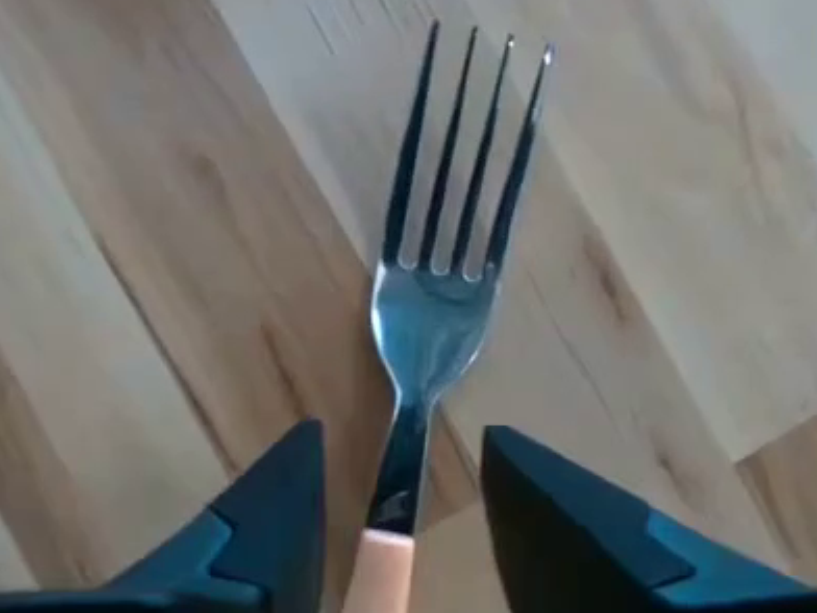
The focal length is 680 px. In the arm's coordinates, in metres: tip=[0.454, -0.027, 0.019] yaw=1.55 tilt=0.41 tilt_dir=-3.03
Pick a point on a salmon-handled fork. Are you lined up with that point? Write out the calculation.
Salmon-handled fork: at (438, 315)
Where the gripper would land: (417, 438)
Gap right in the image ~ 0.005 m
Gap up in the image ~ 0.023 m
Image right, in the arm's axes = (cos(yaw), sin(yaw)) = (cos(1.55), sin(1.55)) = (0.021, 1.000)
Image up, in the arm's axes = (-sin(yaw), cos(yaw)) = (-1.000, 0.021)
Move = gap right * image right + gap up * image up = 0.005 * (0.021, 1.000) + 0.023 * (-1.000, 0.021) = (-0.023, 0.005) m
Goal = tip + move = (0.454, -0.027) + (-0.023, 0.005) = (0.431, -0.022) m
Length of the move = sqrt((-0.023)**2 + 0.005**2) = 0.024 m
Lined up (within 0.02 m)? 0.024 >= 0.02, so no
